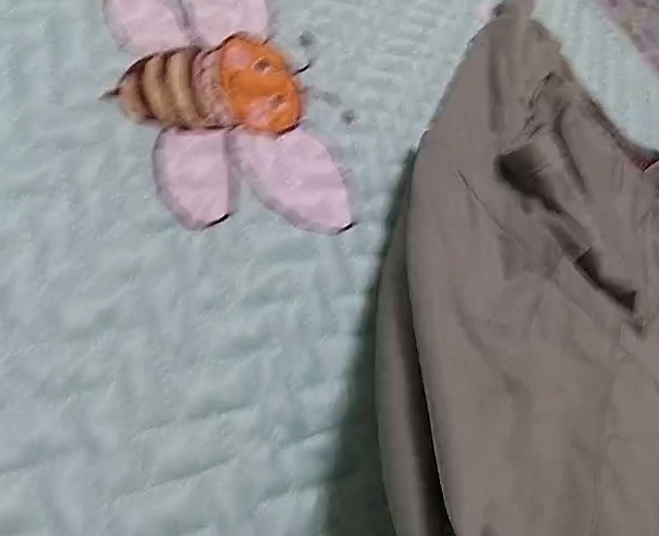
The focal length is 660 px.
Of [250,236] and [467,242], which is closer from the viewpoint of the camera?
[250,236]

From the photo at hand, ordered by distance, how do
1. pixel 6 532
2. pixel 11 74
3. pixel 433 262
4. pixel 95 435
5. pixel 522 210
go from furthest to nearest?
pixel 522 210, pixel 433 262, pixel 11 74, pixel 95 435, pixel 6 532

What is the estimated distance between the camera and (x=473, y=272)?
0.943 ft

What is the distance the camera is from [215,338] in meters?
0.206

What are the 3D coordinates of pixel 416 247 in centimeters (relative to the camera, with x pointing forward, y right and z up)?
(26.4, 3.4, 0.8)

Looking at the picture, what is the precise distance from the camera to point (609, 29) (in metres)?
0.668

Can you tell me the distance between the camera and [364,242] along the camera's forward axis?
26.8 cm

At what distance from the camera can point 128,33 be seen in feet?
0.765

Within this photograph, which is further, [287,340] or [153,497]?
[287,340]

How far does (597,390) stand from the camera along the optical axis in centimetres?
30.6

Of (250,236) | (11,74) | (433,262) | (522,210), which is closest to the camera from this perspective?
(11,74)

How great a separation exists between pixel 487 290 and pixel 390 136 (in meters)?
0.087

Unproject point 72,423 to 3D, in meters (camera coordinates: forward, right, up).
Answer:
(0.167, -0.071, -0.039)

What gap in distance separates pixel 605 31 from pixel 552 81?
0.298 metres

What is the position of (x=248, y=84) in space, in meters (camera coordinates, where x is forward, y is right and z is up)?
(0.263, -0.035, 0.075)

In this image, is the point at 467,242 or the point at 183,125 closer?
the point at 183,125

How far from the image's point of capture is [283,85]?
0.909ft

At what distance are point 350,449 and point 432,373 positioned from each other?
1.52 inches

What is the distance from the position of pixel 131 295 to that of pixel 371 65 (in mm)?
189

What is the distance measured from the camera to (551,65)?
1.487 ft

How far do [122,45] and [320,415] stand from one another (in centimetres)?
15.4

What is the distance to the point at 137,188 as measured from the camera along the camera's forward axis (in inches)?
8.29

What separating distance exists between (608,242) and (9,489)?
0.345 m
